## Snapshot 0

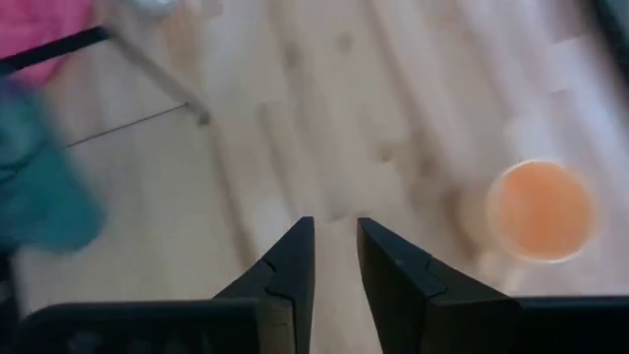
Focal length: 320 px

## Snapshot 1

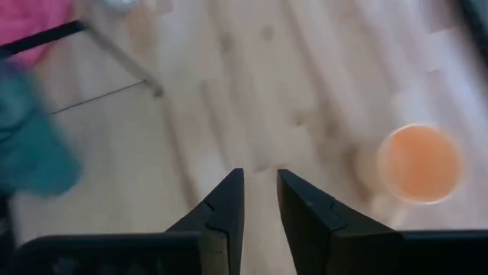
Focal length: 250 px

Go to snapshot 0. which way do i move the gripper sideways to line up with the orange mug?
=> right
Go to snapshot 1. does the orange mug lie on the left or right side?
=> right
